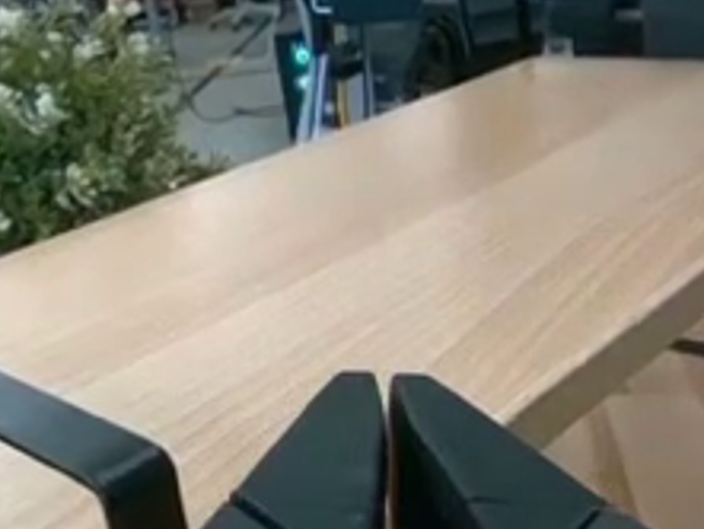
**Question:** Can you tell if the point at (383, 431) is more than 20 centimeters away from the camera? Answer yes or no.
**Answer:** No

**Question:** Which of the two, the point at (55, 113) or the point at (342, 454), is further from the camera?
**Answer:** The point at (55, 113) is further.

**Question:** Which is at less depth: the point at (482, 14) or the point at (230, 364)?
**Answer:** The point at (230, 364) is nearer the lens.

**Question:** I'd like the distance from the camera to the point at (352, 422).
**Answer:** I'd say 9.1 centimeters.

